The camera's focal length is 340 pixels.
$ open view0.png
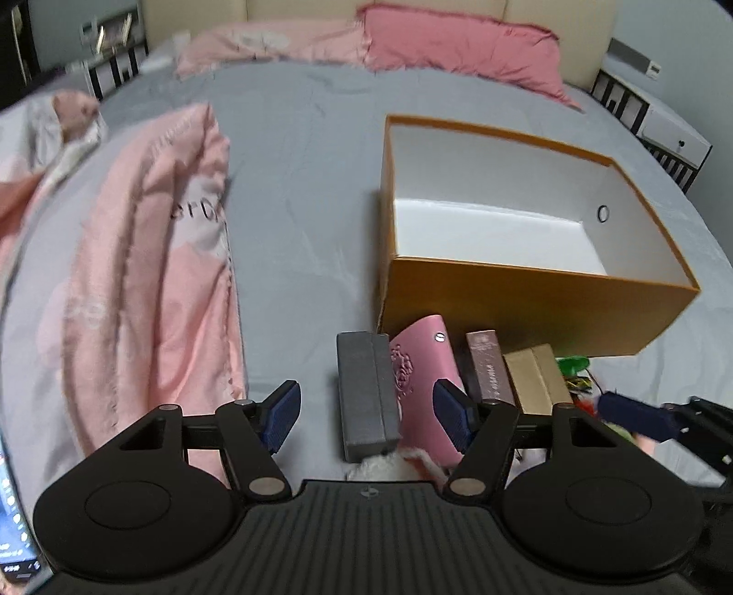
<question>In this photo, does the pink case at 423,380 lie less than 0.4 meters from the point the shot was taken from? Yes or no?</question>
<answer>yes</answer>
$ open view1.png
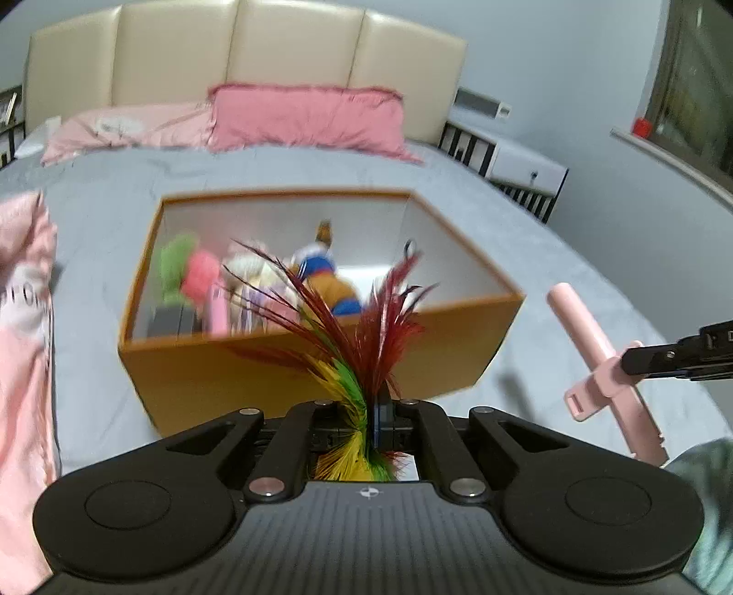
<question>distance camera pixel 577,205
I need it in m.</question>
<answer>1.356 meters</answer>
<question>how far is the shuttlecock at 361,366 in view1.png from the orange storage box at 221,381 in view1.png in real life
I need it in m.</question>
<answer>0.118 meters</answer>
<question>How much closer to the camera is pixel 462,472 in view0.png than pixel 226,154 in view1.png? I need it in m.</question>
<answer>0.736 meters</answer>
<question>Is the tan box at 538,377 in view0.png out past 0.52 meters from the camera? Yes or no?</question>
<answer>no</answer>
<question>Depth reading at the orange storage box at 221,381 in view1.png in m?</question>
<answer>0.201 meters</answer>
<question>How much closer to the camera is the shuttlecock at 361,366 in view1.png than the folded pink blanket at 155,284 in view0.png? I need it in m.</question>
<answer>0.093 meters</answer>
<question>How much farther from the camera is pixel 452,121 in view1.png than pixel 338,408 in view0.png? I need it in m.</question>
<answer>1.093 meters</answer>
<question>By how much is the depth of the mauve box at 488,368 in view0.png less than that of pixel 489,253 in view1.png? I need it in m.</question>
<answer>0.391 meters</answer>
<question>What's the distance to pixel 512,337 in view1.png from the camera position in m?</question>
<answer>0.421 meters</answer>
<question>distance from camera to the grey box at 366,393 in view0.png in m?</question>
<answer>0.205 meters</answer>
